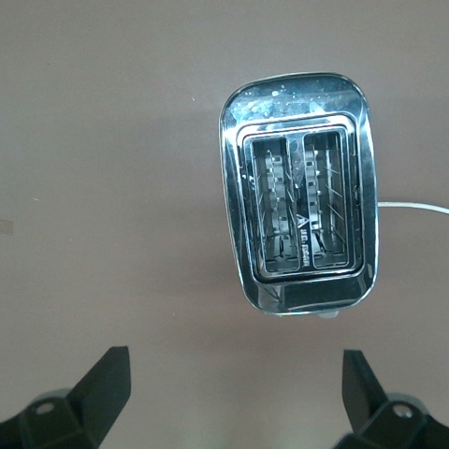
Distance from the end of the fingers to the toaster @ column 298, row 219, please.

22.5 cm.

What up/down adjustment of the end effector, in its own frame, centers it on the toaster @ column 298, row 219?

Up by 4.2 cm.

